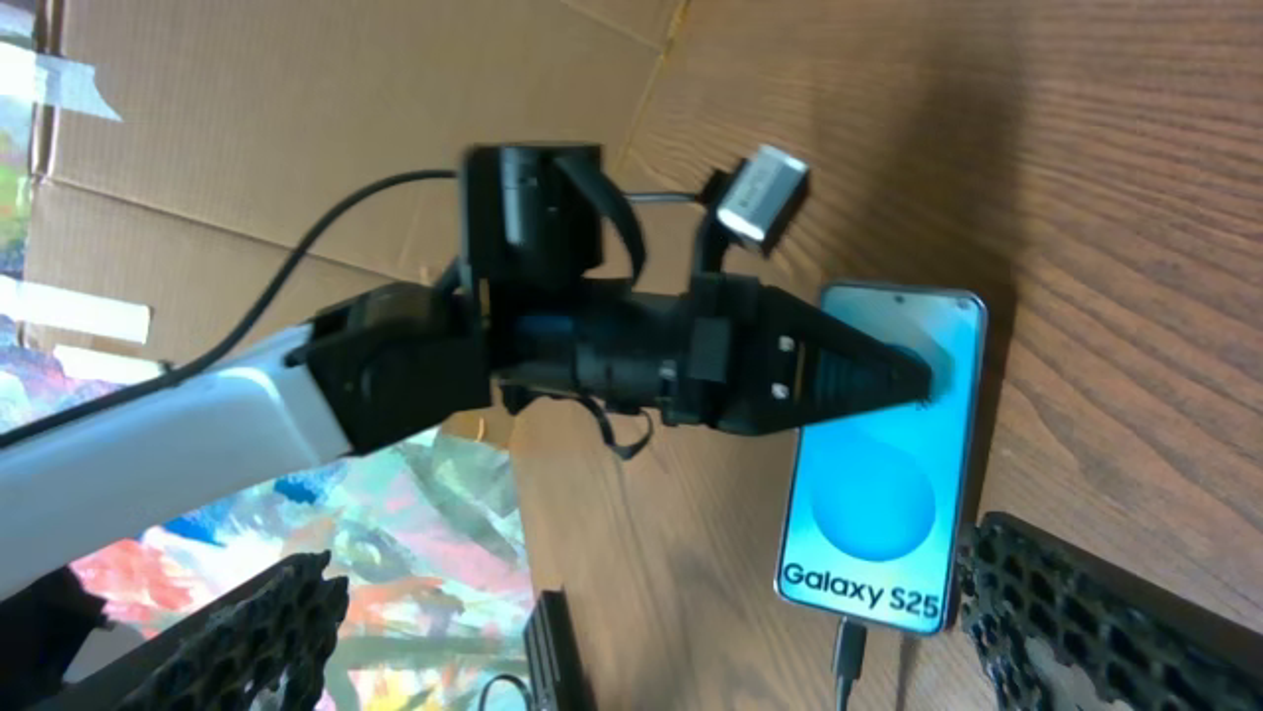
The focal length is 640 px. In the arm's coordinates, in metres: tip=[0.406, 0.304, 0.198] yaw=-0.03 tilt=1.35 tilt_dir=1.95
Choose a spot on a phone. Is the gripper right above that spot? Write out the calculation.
Phone: at (883, 461)
Where the gripper would land: right of the picture
Gap right in the picture ≈ -0.077 m
Gap up in the picture ≈ 0.109 m
Picture right, in the arm's axes = (cos(yaw), sin(yaw)) = (cos(-0.03), sin(-0.03)) = (1.000, -0.030)
Picture up, in the arm's axes = (-sin(yaw), cos(yaw)) = (0.030, 1.000)
Move = gap right · picture right + gap up · picture up = -0.077 · (1.000, -0.030) + 0.109 · (0.030, 1.000) = (-0.074, 0.111) m
Goal = tip + move = (0.406, 0.304) + (-0.074, 0.111) = (0.332, 0.415) m
Distance to move = √((-0.074)² + 0.111²) = 0.133 m
Lined up (within 0.02 m)? 0.133 ≥ 0.02, so no
